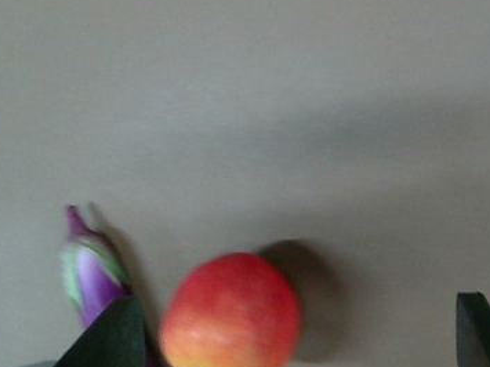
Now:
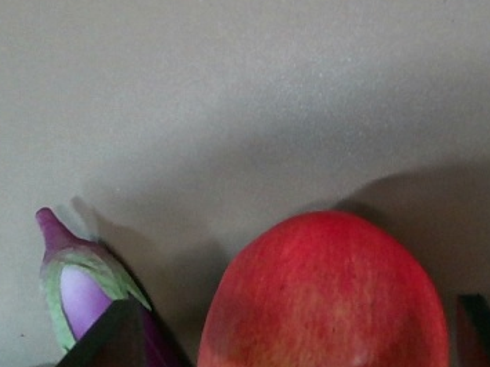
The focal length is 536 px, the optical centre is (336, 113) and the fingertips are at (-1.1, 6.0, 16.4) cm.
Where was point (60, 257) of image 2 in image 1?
[77, 240]
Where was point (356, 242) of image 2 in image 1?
[256, 274]
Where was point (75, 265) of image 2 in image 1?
[86, 247]
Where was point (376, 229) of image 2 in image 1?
[269, 267]
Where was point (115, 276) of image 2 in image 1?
[109, 257]
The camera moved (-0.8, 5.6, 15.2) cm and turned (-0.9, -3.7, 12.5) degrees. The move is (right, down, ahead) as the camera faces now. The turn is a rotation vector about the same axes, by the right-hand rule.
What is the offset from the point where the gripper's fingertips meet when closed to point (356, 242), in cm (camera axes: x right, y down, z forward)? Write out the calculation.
In image 1: (256, 274)
Lens distortion: small
Without the rotation = (256, 274) rotated by (0.9, 3.7, -12.5) degrees = (326, 274)
Parallax in y = 274 - 242 = 32 px
Pixels from centre = 274 - 113 = 161 px
Depth = (focal length * move down - pixels from centre * move ahead) / parallax = (536 * 5.6 - 161 * 15.2) / 32 = (3001.6 - 2447.2) / 32 = 554.4 / 32 = 17.3 cm
Right of the camera = (x - centre x) * depth / focal length = (356 - 336) * 17.3 / 536 = 0.6 cm
Down from the camera = (y - centre y) * depth / focal length = (242 - 113) * 17.3 / 536 = 4.2 cm
From the fingertips = (right, down, depth) - fingertips = (0.6, 4.2, 17.3) - (-1.1, 6.0, 16.4) = (1.7, -1.8, 0.9) cm
Between the fingers? maybe
